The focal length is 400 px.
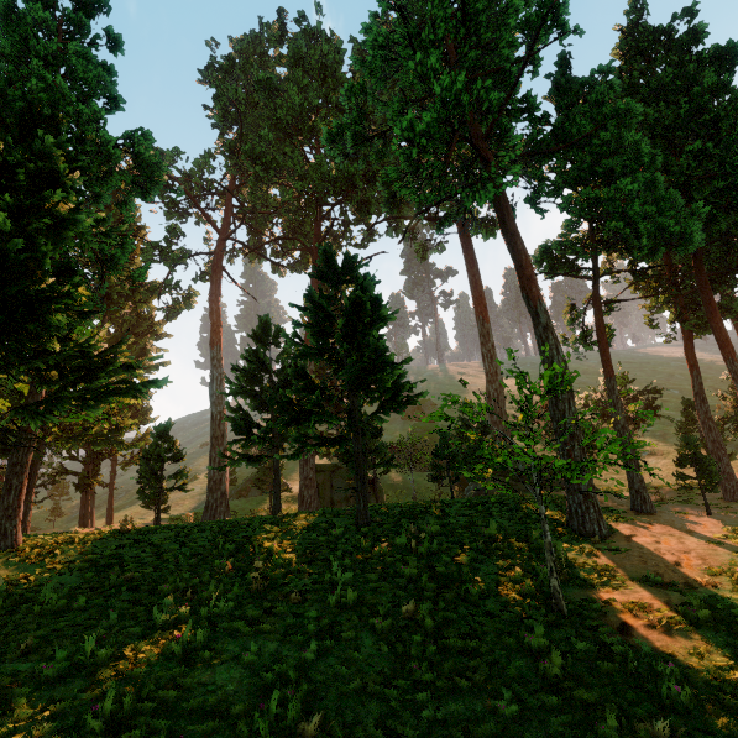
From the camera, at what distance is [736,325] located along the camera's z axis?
1217 inches

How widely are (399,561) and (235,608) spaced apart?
4.42 metres

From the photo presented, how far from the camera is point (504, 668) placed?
661cm

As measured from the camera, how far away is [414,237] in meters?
39.4

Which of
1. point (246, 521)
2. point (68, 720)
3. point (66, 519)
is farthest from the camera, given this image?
point (66, 519)

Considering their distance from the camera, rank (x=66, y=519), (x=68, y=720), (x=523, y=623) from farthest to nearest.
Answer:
1. (x=66, y=519)
2. (x=523, y=623)
3. (x=68, y=720)

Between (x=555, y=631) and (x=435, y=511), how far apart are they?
8.61 metres

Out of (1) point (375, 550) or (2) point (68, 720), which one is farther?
(1) point (375, 550)

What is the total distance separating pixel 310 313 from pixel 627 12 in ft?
96.8

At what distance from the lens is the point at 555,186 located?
71.7 feet

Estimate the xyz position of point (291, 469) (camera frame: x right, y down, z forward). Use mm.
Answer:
(-9882, 12633, 49576)

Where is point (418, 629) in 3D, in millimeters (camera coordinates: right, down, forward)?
(949, 5079, 7703)

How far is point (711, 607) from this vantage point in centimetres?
819

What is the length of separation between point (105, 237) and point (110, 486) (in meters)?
38.1

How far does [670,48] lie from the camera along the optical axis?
24.0 meters

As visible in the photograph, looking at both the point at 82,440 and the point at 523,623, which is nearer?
the point at 523,623

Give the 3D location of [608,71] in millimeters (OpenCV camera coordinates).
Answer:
(12930, -16095, 21674)

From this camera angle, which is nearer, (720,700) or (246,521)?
(720,700)

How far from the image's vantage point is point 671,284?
26.2m

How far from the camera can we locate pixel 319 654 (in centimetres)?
704

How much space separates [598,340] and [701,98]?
14.6 meters

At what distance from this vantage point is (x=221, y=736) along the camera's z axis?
5377 millimetres

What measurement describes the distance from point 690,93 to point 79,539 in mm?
37066
